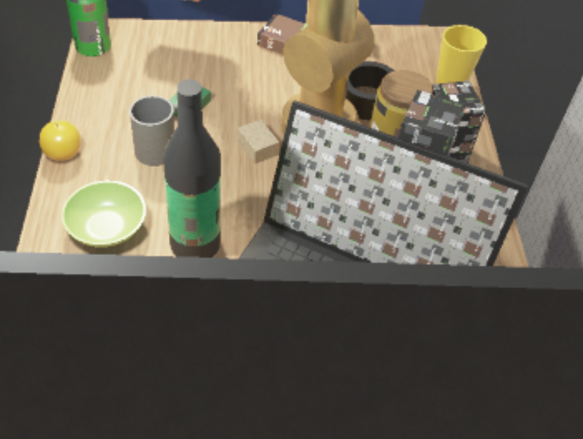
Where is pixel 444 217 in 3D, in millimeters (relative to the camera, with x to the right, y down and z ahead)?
(202, -4, 1042)

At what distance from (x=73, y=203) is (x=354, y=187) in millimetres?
422

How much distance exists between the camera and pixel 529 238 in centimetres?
191.7

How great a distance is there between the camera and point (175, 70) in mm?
1388

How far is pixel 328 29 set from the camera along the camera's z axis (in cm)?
111.6

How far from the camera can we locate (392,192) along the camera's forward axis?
3.463 feet

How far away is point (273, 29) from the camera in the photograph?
1438 millimetres

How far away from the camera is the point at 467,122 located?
119.1 cm

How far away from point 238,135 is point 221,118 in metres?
0.066

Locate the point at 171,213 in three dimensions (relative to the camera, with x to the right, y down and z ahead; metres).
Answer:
(-0.165, -0.008, 1.047)

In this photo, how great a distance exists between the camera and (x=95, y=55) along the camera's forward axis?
1392mm

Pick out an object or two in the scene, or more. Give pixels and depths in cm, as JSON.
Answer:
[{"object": "mug", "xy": [155, 133], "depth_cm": 117.7}, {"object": "bottle", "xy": [193, 180], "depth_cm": 97.8}, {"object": "bowl", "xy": [103, 213], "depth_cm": 115.5}, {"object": "jar", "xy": [88, 14], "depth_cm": 132.2}]

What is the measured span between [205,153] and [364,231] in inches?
10.60

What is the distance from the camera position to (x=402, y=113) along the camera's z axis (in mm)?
1178
